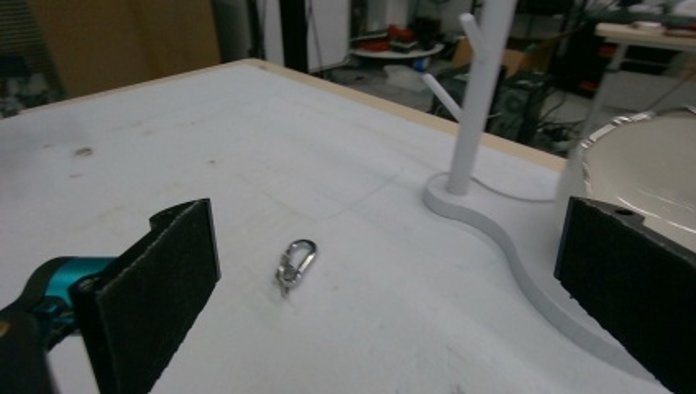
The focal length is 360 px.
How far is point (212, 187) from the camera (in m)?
0.350
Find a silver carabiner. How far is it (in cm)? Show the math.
Position in the image: (288, 274)
Opposite edges: (280, 258), (303, 271)
Size in pixels = sqrt((303 - 280)**2 + (271 - 258)**2) = 26 px
True size ~ 2.0 cm
Depth = focal length * true size / size in pixels = 360 * 2.0 / 26 = 27.7 cm
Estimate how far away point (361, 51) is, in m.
2.842
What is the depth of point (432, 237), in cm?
29.9
